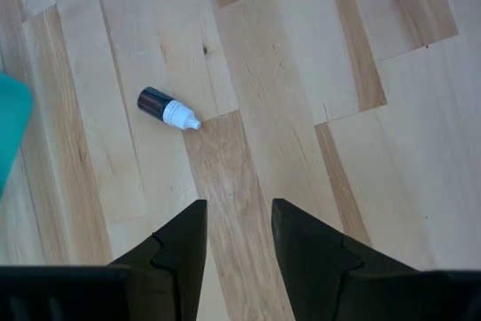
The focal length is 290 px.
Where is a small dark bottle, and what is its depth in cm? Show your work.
Pixel: (156, 102)
Endpoints: (164, 121), (175, 100)
Apparent span = √((175 − 164)² + (121 − 100)²) = 24 px
Real span ≈ 1.6 cm
Depth = focal length × real span ÷ apparent span = 290 × 1.6 ÷ 24 = 19.3 cm
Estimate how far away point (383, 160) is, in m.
0.172
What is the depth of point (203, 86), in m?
0.209
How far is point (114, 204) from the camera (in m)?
0.236
